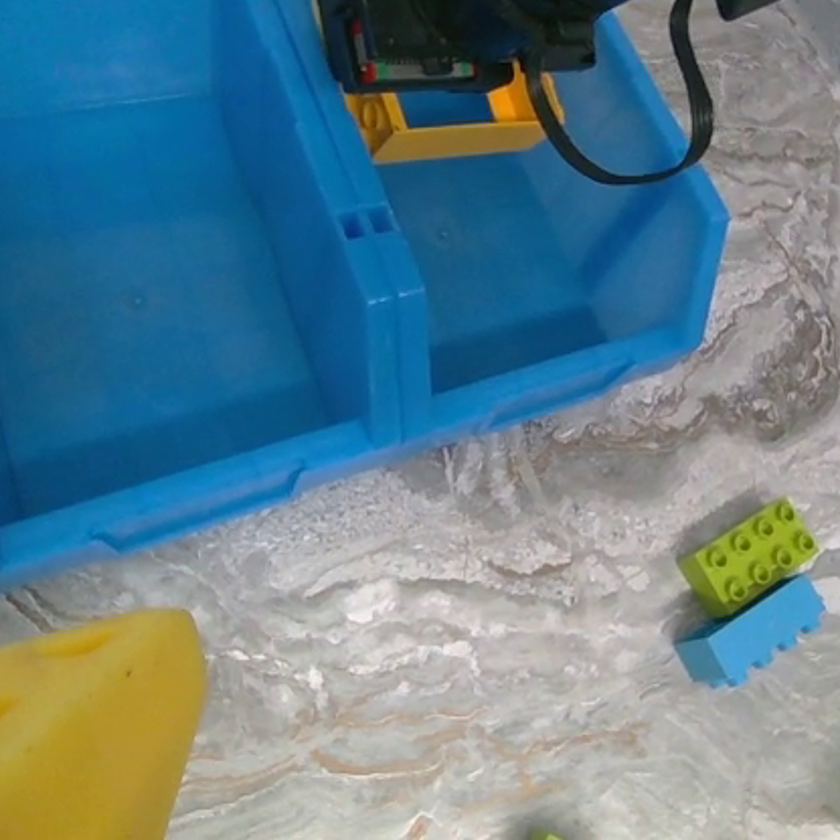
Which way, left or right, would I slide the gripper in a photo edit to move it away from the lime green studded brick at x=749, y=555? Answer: left
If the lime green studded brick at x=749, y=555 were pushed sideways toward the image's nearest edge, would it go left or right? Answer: right
